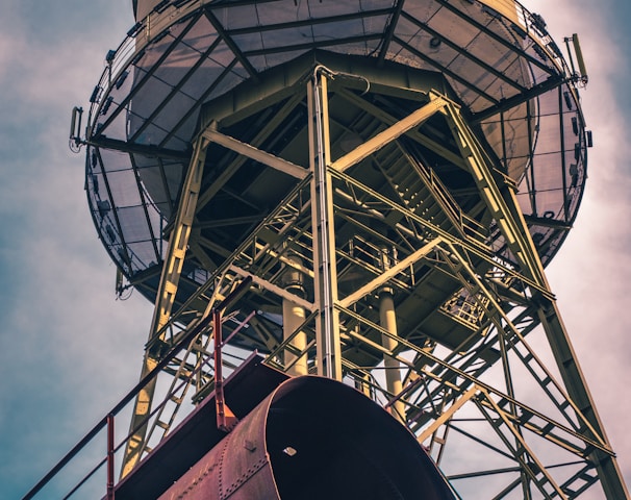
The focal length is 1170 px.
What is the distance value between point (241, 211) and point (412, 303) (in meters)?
5.39

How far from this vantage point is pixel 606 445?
23344mm

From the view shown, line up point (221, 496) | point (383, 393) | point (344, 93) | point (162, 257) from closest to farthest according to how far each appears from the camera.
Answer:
point (221, 496)
point (383, 393)
point (344, 93)
point (162, 257)

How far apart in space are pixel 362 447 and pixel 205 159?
15.1 meters

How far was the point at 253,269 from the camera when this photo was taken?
26188mm

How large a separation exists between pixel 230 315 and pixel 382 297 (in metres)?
3.82

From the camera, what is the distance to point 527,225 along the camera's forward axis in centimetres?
3169

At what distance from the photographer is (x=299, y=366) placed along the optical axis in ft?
84.6

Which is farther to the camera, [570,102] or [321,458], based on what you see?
[570,102]

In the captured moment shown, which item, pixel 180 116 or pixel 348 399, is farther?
pixel 180 116

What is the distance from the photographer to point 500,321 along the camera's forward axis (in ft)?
83.2

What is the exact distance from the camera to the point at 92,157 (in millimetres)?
30531

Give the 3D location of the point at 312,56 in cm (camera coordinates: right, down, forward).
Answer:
(-6, -454, 2748)

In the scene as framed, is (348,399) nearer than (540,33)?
Yes

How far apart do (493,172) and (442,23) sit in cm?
411

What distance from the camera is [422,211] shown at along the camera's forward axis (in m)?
28.1

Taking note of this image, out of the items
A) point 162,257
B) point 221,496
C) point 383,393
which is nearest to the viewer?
point 221,496

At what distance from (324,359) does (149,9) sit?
13848 millimetres

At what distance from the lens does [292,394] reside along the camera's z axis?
14.3 metres

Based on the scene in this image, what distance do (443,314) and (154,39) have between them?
9.49 meters

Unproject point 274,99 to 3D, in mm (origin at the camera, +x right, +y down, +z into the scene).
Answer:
(-966, -3535, 27500)

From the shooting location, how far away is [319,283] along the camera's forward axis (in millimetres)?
21516

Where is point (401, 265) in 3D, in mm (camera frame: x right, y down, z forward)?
(1795, 315, 24453)
